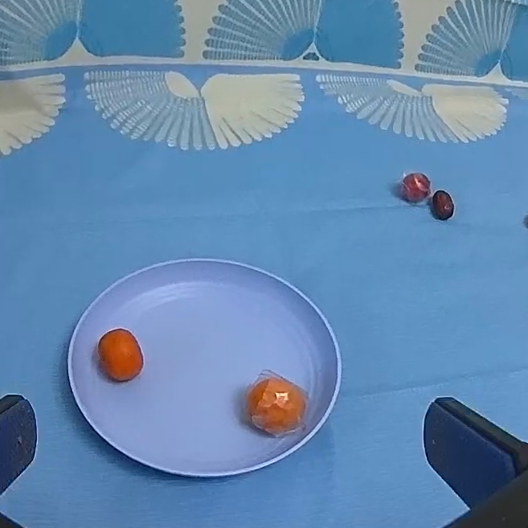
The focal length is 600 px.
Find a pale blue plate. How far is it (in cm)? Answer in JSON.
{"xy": [209, 324], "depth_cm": 47.7}
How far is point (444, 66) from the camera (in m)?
0.804
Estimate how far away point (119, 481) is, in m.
0.377
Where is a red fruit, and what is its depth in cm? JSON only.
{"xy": [414, 182], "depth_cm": 61.0}
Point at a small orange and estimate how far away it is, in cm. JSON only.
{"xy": [120, 349], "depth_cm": 42.1}
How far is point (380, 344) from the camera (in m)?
0.480
